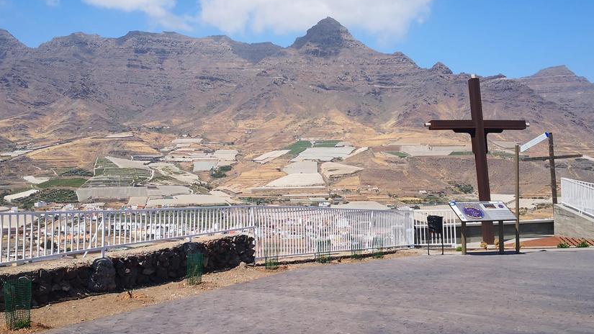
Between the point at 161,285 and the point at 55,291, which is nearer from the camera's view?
the point at 55,291

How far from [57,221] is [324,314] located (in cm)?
442

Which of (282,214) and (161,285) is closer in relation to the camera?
(161,285)

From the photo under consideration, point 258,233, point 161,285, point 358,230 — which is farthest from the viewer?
point 358,230

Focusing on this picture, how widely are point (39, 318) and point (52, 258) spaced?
1.47 m

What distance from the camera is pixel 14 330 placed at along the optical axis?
291 inches

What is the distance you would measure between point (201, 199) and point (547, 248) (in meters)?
51.1

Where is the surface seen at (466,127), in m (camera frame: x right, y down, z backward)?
(5.50, -1.28, -19.86)

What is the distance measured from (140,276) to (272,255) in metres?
4.19

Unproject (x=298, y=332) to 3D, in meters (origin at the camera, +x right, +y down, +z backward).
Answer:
(0.02, 1.96, -7.40)

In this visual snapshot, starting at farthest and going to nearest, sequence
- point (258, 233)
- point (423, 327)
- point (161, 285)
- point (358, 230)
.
point (358, 230) > point (258, 233) > point (161, 285) > point (423, 327)

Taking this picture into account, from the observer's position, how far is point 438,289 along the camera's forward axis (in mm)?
10437

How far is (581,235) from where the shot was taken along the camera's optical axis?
22149 millimetres

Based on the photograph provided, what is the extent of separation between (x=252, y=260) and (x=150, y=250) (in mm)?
3214

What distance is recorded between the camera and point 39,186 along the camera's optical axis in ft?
241

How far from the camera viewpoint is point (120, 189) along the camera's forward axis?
70.1m

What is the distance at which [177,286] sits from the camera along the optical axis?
422 inches

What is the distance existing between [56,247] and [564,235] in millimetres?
19380

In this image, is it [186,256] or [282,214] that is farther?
[282,214]

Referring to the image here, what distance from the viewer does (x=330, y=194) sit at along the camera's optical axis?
246 feet

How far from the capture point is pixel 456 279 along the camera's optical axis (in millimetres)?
11604

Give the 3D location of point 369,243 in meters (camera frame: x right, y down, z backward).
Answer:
(2.01, 2.11, -17.02)

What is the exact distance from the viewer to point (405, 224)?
60.9ft
